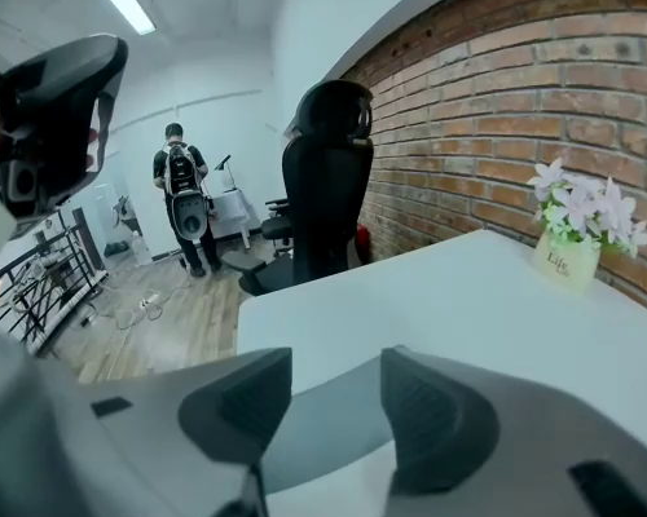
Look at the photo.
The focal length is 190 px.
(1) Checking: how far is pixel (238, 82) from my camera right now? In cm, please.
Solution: 220.9 centimetres
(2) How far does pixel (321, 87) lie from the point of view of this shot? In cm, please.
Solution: 41.3 centimetres
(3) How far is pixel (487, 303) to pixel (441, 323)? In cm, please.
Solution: 8.6 centimetres
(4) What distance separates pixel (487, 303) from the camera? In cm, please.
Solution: 22.1 centimetres
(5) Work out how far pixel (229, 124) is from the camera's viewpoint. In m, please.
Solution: 2.418 metres
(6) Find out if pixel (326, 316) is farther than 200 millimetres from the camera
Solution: yes
